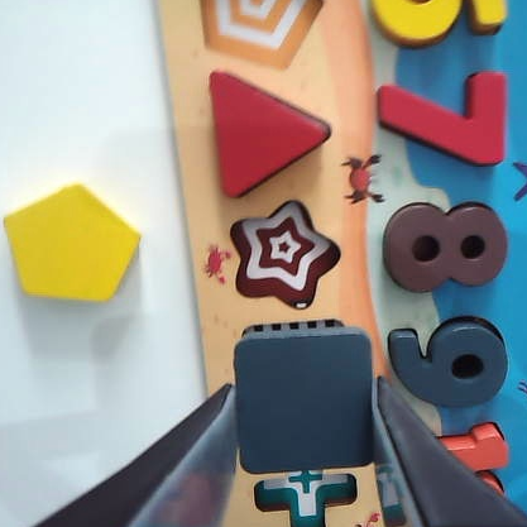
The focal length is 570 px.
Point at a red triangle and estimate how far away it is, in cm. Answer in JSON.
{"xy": [264, 133], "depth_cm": 16.9}
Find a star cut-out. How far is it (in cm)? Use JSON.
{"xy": [290, 278], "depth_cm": 18.9}
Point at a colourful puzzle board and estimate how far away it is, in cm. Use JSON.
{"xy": [310, 58], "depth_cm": 17.3}
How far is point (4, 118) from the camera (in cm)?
16.3
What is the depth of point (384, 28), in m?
0.168
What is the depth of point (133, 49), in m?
0.170
